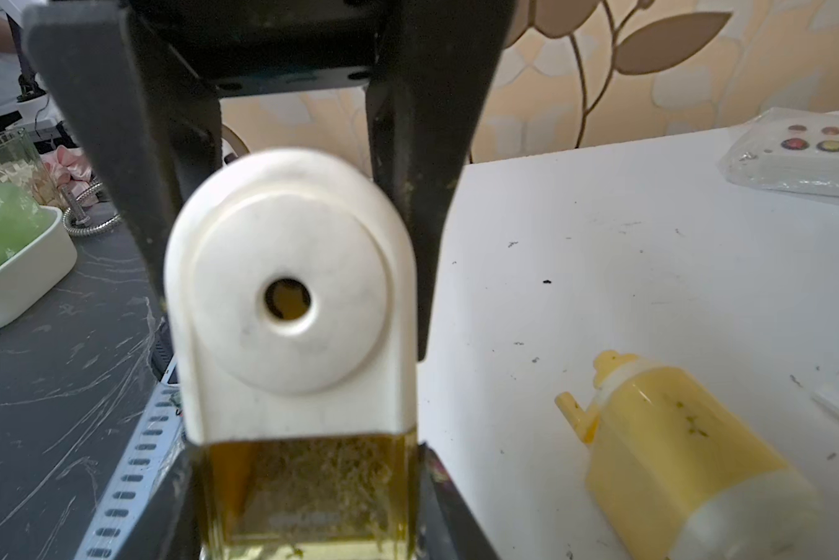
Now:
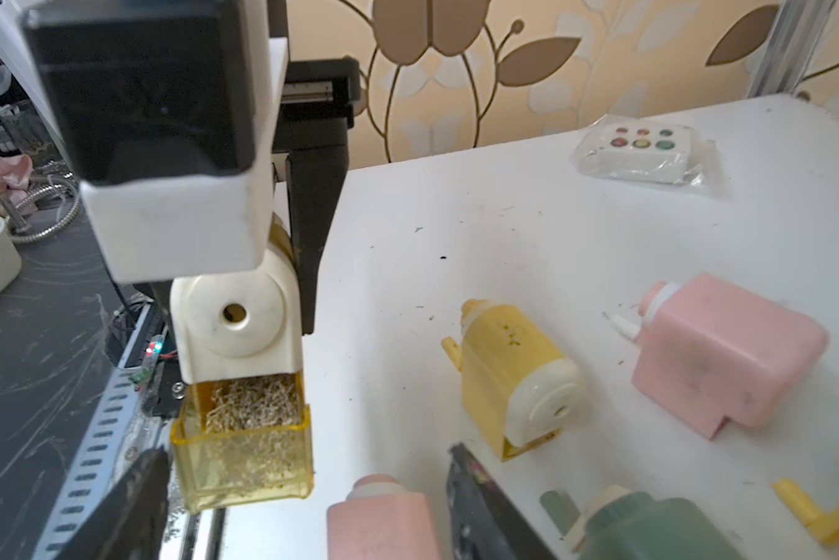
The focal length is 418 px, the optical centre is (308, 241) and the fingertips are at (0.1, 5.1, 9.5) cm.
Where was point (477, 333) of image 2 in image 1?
[627, 403]
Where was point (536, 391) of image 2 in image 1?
[743, 515]
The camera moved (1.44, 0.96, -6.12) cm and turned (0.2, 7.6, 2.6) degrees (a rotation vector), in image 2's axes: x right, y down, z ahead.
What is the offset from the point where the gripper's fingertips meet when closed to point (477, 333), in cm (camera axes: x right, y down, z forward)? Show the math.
Match in image 1: (627, 403)
Lens distortion: small
Corrected for the turn = (627, 403) rotated by (-0.2, -7.6, -2.6) degrees = (553, 379)
Parallax in x = 553 − 477 = 76 px
Pixels from centre = 553 − 308 = 245 px
Depth = (focal length × move right − pixels from centre × move ahead) ÷ parallax = (418 × 1.44 − 245 × (-6.12)) ÷ 76 = (601.92 − (-1499.4)) ÷ 76 = 2101.32 ÷ 76 = 27.6 cm
Right of the camera ≈ 11.2 cm
Down from the camera ≈ 5.7 cm
From the fingertips = (right, down, depth) − fingertips = (11.2, 5.7, 27.6) − (0.1, 5.1, 9.5) = (11.1, 0.6, 18.1) cm
If I closed now, would that point be between the fingertips? no
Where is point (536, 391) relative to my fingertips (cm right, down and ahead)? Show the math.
Match in image 1: (743, 515)
Lens distortion: small
Corrected for the turn = (743, 515) rotated by (-0.2, -7.6, -2.6) degrees = (652, 469)
Parallax in x = 652 − 536 = 116 px
Pixels from centre = 652 − 308 = 344 px
Depth = (focal length × move right − pixels from centre × move ahead) ÷ parallax = (418 × 1.44 − 344 × (-6.12)) ÷ 116 = (601.92 − (-2105.28)) ÷ 116 = 2707.2 ÷ 116 = 23.3 cm
Right of the camera ≈ 12.7 cm
Down from the camera ≈ 7.8 cm
From the fingertips = (right, down, depth) − fingertips = (12.7, 7.8, 23.3) − (0.1, 5.1, 9.5) = (12.6, 2.7, 13.8) cm
If I closed now, would that point be between the fingertips? no
